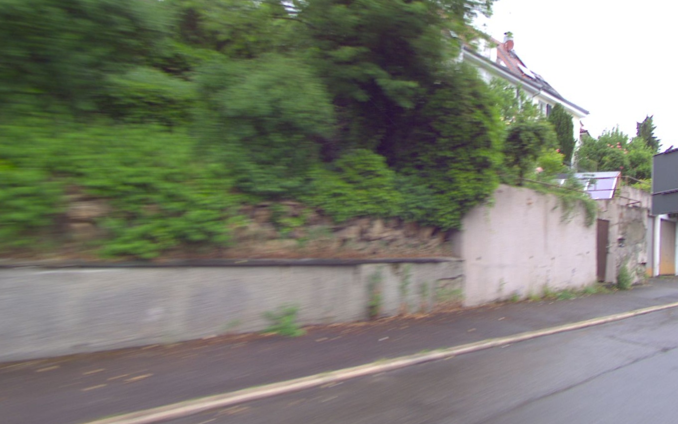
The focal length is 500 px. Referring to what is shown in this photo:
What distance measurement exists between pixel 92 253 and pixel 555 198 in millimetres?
10555

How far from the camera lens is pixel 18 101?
622 cm

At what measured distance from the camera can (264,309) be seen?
722cm

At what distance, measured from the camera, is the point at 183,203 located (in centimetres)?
690

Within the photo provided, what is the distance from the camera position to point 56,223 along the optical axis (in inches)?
244

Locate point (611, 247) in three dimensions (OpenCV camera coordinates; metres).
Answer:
(8.35, 1.05, 14.57)

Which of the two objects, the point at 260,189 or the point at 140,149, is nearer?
the point at 140,149

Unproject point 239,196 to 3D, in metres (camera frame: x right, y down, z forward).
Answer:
(-1.44, -0.21, 7.39)

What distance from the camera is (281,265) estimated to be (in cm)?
742

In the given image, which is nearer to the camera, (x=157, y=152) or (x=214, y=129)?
(x=157, y=152)

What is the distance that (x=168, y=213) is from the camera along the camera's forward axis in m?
6.73

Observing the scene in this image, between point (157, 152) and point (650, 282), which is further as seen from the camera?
point (650, 282)

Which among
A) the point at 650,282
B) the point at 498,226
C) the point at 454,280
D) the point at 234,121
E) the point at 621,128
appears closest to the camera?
the point at 234,121

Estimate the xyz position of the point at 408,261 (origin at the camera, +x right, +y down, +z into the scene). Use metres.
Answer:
(1.28, 0.88, 9.03)

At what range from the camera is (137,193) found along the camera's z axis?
650cm

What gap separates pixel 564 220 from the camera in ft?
41.3

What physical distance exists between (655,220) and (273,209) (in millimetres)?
17598

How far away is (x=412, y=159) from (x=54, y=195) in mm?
6403

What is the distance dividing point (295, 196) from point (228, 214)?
1248 mm

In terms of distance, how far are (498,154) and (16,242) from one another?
359 inches

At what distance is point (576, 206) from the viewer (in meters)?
13.1

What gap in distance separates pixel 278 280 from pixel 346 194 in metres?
2.04

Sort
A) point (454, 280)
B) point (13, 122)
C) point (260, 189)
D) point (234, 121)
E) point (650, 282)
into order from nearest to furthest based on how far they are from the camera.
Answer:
point (13, 122) < point (260, 189) < point (234, 121) < point (454, 280) < point (650, 282)
